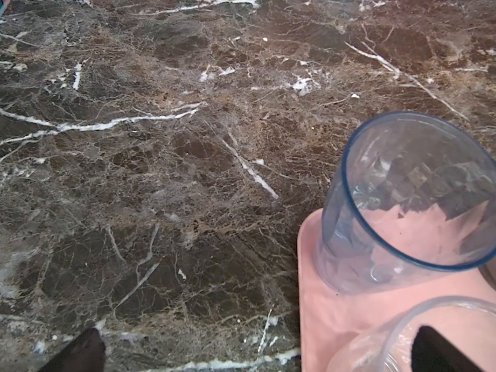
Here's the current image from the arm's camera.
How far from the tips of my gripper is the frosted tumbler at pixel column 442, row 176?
Around 14.9 cm
